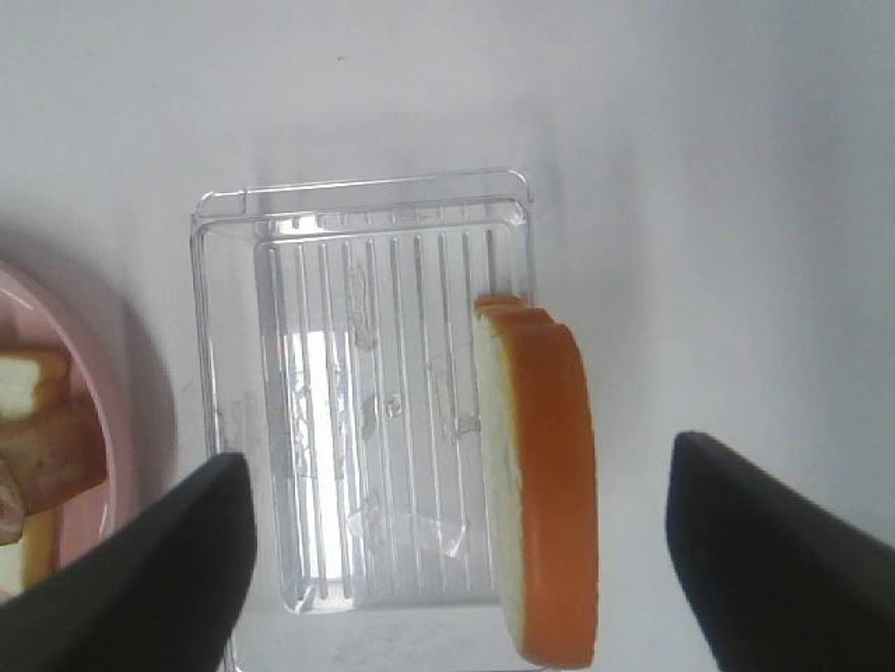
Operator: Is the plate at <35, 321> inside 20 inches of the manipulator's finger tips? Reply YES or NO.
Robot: YES.
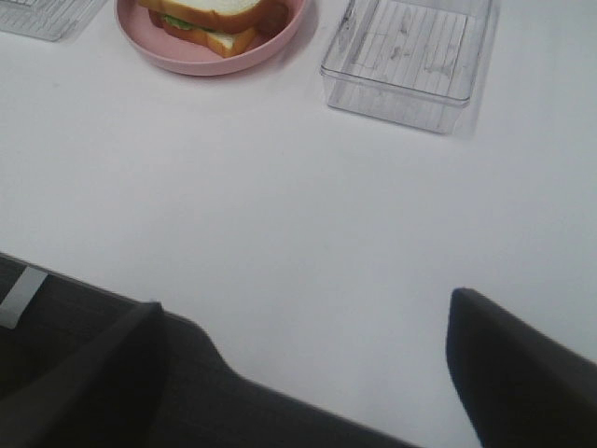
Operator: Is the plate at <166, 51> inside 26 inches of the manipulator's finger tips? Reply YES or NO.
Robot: YES.
